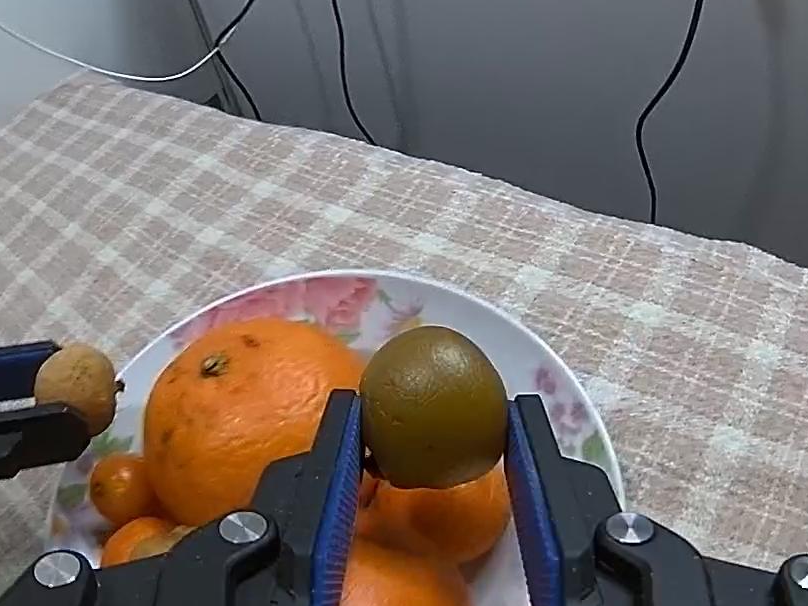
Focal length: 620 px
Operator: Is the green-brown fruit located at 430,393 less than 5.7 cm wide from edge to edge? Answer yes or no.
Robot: yes
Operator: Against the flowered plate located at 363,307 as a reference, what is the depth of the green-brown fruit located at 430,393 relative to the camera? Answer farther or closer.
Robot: closer
